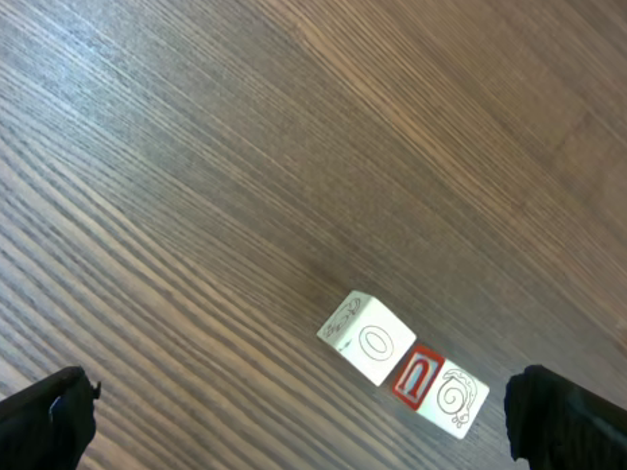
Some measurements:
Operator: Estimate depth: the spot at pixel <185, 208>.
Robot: around 20.8 centimeters
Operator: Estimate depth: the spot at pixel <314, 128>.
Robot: around 22.5 centimeters
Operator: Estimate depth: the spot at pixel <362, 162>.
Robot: around 23.2 centimeters
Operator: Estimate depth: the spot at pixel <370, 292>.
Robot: around 23.1 centimeters
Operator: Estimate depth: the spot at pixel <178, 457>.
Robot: around 20.5 centimeters
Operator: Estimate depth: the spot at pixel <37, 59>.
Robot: around 19.2 centimeters
